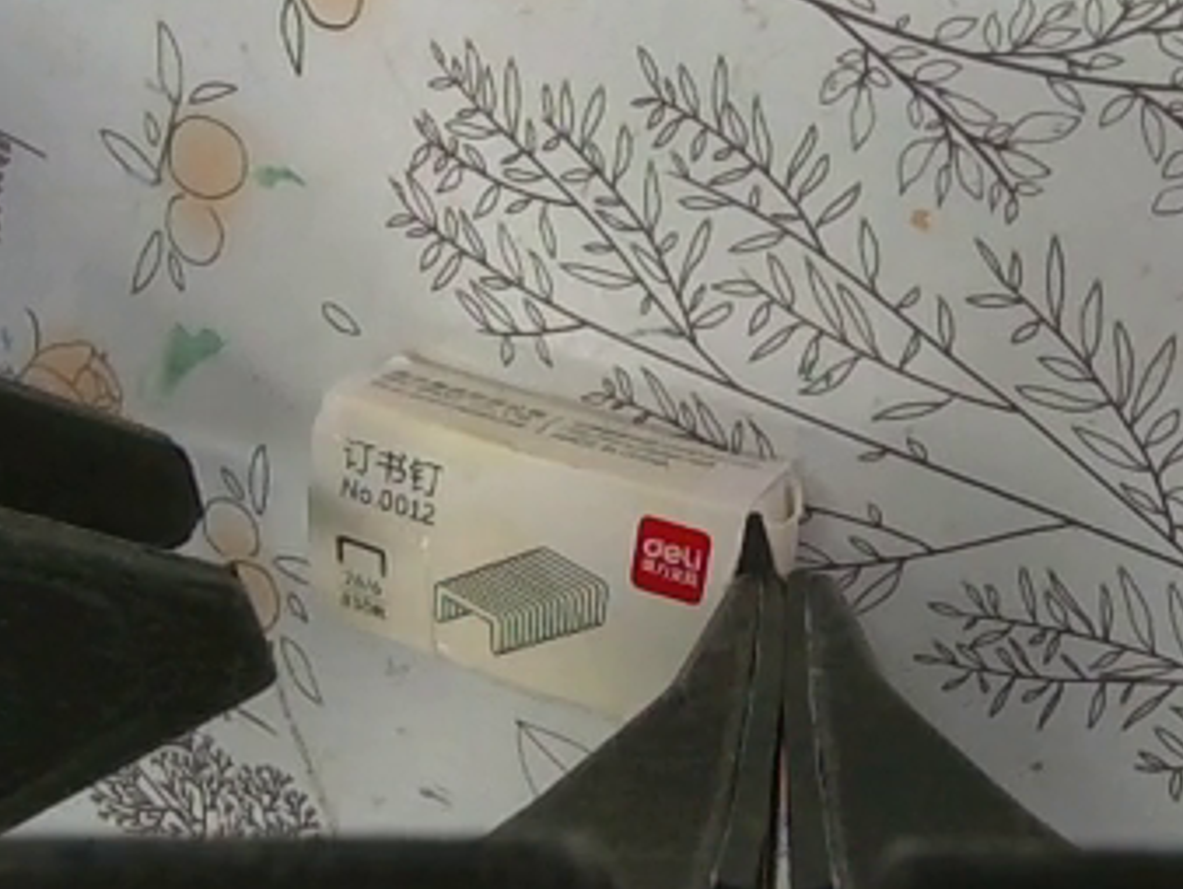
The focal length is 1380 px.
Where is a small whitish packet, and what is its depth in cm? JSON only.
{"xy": [544, 540], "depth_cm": 15.2}
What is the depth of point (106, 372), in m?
0.193
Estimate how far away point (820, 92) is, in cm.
15.1
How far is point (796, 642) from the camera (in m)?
0.120
